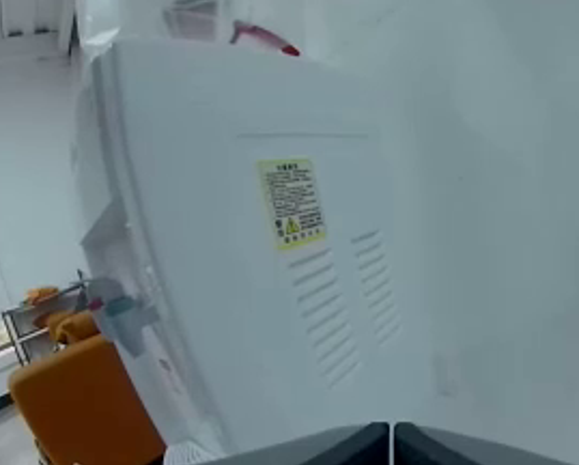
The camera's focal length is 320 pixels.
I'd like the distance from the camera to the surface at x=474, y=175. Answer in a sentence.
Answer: Along the camera's viewing axis, the surface at x=474, y=175 is 33 cm out.
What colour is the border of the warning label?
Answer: Yellow
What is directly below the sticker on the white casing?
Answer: Rows of slotted vents
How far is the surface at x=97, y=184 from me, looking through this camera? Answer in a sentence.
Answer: In this image, the depth of the surface at x=97, y=184 is roughly 23 cm.
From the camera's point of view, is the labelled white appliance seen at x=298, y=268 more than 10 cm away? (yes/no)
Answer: Yes
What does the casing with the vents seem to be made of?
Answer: It seems to be made of smooth, hard plastic.
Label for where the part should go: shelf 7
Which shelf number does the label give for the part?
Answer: The label says the part should go on shelf 7.
